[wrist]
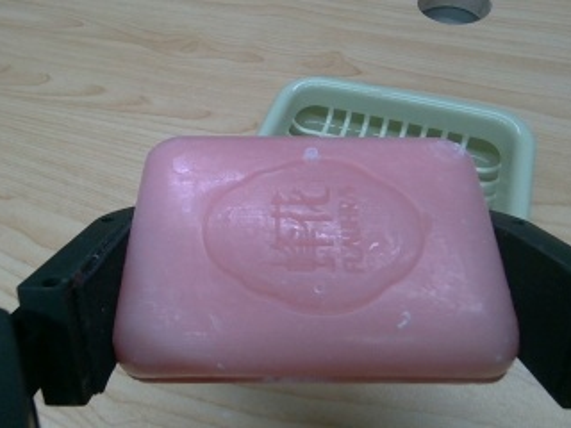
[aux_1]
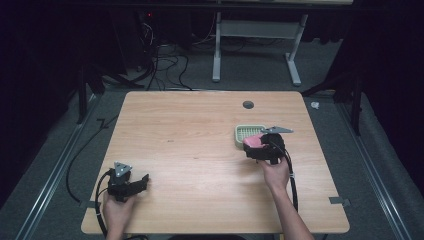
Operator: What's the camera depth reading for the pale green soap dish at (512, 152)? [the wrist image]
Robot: about 6.8 in
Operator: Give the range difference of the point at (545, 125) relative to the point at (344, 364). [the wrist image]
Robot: about 6.0 in
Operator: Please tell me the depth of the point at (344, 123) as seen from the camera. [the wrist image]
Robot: about 8.2 in
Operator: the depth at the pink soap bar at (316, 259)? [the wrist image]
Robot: about 2.8 in
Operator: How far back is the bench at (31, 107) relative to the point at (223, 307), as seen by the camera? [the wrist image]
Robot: about 7.6 in
